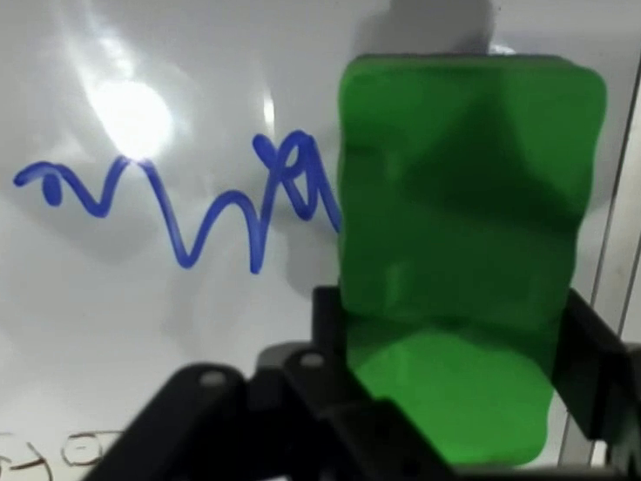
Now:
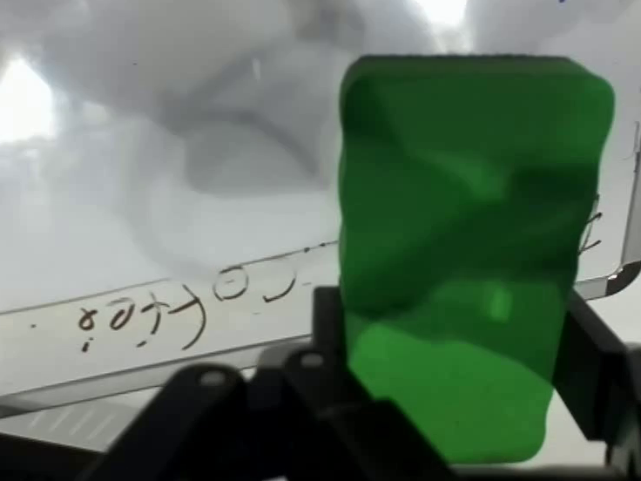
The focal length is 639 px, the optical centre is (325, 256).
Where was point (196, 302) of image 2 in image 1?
[42, 463]
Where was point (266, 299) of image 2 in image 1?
hidden
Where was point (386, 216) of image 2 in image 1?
moved
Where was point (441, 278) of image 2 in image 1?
moved
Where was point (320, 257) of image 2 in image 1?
hidden
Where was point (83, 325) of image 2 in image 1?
out of view
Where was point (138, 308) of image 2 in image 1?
out of view
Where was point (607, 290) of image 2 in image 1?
out of view
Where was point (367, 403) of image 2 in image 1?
on the gripper
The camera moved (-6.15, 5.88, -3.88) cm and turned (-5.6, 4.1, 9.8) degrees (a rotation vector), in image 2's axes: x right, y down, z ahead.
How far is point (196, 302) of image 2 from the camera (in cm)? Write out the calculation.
Match in image 1: (42, 463)
Lens distortion: small
With the camera's turn undone = (42, 463) rotated by (5.6, -4.1, -9.8) degrees = (30, 450)
Shift in x = 30 - 196 = -166 px
Pixels from centre = 30 - 325 = -295 px
Depth = (focal length * move right - pixels from centre * move ahead) / shift = (639 * (-6.15) - (-295) * (-3.88)) / (-166) = (-3929.85 - 1144.6) / (-166) = -5074.45 / (-166) = 30.6 cm
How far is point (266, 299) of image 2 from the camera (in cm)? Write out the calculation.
Match in image 1: hidden, so can't triangulate
Depth ≈ 31.1 cm
